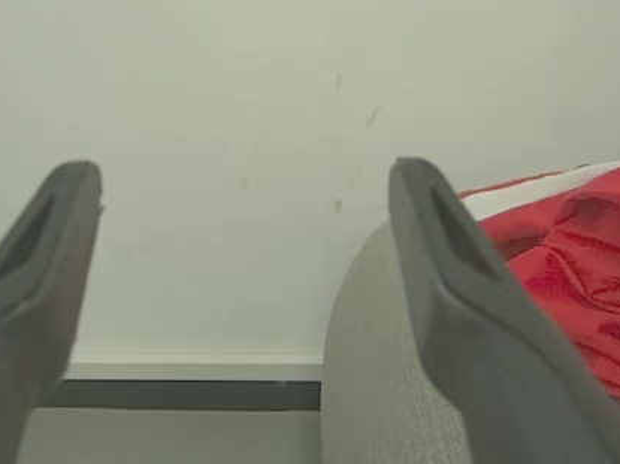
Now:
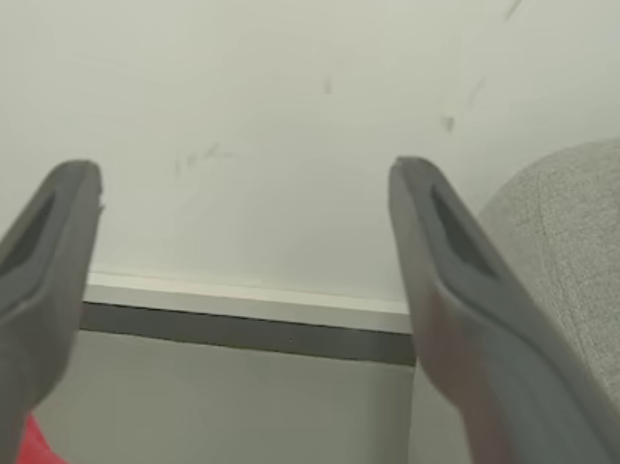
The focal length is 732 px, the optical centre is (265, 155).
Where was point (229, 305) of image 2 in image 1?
[173, 369]
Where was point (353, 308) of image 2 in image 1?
[274, 363]
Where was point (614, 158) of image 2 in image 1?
hidden
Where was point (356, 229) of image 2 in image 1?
[271, 294]
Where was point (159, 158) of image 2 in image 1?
[111, 249]
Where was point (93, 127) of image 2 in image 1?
hidden
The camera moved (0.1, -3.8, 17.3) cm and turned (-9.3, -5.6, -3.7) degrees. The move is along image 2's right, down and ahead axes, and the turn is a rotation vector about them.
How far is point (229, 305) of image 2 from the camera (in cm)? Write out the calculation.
Same point in image 1: (173, 369)
Lens distortion: small
Without the rotation = (173, 369) rotated by (9.3, 5.6, 3.7) degrees = (238, 240)
Shift in y = 240 - 305 = -65 px
Pixels from centre = 240 - 155 = 85 px
Depth = (focal length × move down - pixels from centre × move ahead) / shift = (732 × (-3.8) - 85 × 17.3) / (-65) = (-2781.6 - 1470.5) / (-65) = -4252.1 / (-65) = 65.4 cm
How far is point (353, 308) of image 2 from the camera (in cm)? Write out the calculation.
Same point in image 1: (274, 363)
Lens distortion: small
Without the rotation = (274, 363) rotated by (9.3, 5.6, 3.7) degrees = (335, 242)
Shift in y = 242 - 308 = -66 px
Pixels from centre = 242 - 155 = 87 px
Depth = (focal length × move down - pixels from centre × move ahead) / shift = (732 × (-3.8) - 87 × 17.3) / (-66) = (-2781.6 - 1505.1) / (-66) = -4286.7 / (-66) = 65.0 cm
